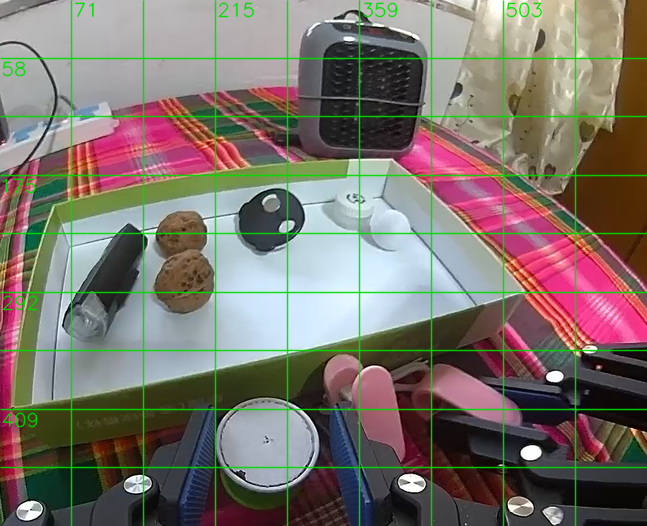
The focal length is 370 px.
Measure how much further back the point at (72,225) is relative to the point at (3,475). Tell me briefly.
Roughly 0.103 m.
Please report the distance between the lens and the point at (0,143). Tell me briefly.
The depth is 0.293 m.
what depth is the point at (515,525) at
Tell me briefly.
It's about 0.057 m away.
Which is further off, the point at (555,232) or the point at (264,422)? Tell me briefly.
the point at (555,232)
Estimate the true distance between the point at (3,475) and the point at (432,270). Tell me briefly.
~0.262 m
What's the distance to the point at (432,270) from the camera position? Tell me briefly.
Around 0.234 m.
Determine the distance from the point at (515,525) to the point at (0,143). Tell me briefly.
Best guess: 0.515 m.
